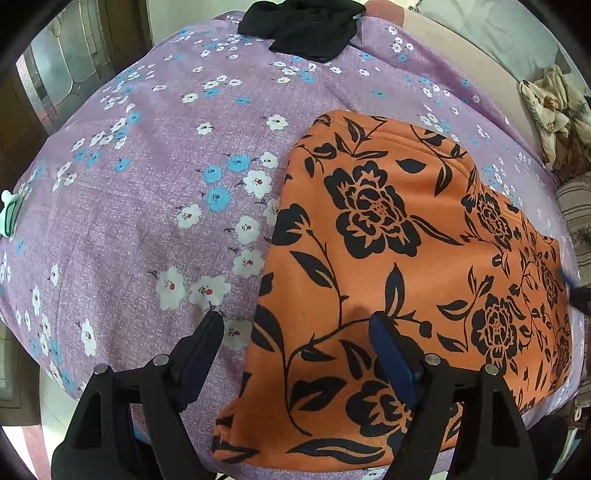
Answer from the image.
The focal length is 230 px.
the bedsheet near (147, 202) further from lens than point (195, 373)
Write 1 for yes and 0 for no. 1
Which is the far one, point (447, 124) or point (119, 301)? Point (447, 124)
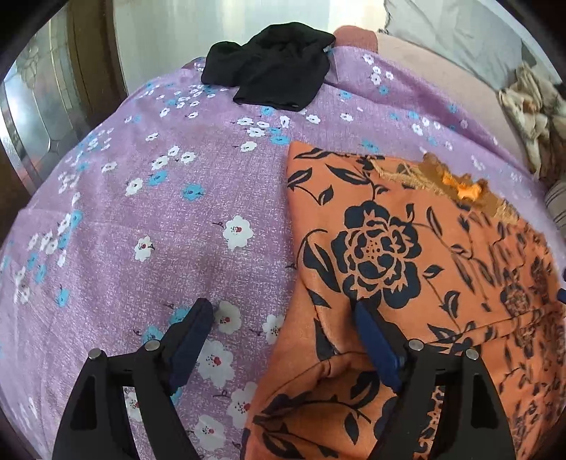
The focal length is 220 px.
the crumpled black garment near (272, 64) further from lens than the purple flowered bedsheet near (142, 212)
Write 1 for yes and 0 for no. 1
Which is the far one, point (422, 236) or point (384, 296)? Point (422, 236)
